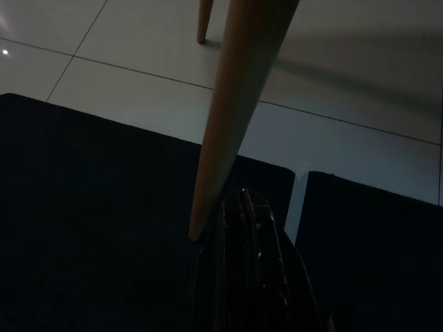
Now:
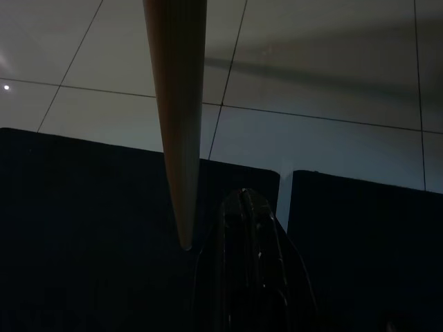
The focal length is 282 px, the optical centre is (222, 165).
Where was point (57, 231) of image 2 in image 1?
[59, 207]
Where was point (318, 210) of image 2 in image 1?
[331, 214]
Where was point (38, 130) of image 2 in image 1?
[47, 100]
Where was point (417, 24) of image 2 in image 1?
out of view
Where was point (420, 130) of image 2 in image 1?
[439, 144]
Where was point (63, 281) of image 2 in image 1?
[62, 259]
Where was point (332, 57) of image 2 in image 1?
[358, 59]
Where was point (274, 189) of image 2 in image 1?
[288, 187]
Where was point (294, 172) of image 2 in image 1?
[310, 173]
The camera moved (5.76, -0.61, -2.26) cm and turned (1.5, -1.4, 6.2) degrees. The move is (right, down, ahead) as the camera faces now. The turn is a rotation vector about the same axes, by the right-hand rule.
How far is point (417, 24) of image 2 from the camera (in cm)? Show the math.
Match in image 1: out of view, so can't triangulate
Depth by eye ~ 92.3 cm
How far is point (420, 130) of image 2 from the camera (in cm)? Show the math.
Match in image 1: (439, 144)
Lens distortion: small
With the camera's turn undone = (439, 144) rotated by (-1.5, 1.4, -6.2) degrees = (446, 127)
Shift in x = 446 - 420 = 26 px
Pixels from centre = 446 - 222 = 224 px
Depth = (focal length * move right - pixels from centre * move ahead) / shift = (282 * 5.76 - 224 * (-2.26)) / 26 = (1624.32 - (-506.24)) / 26 = 2130.56 / 26 = 81.9 cm
